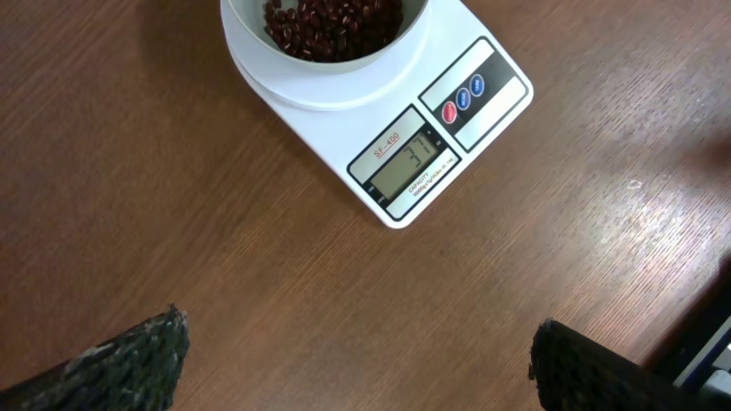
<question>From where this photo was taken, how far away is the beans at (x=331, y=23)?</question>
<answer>24.1 centimetres</answer>
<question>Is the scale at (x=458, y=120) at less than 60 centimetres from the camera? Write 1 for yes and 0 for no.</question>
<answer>1</answer>
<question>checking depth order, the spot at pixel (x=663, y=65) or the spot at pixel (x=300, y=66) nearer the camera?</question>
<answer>the spot at pixel (x=300, y=66)</answer>
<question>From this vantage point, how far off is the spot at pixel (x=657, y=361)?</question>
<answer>29.7 centimetres</answer>
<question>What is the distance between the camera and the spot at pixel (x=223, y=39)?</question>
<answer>28.5 centimetres</answer>
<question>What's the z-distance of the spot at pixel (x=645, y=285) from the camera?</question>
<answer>29.7 centimetres</answer>
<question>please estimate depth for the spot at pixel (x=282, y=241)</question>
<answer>28.4 centimetres</answer>
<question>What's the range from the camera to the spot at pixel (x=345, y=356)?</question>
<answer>28.5 centimetres</answer>
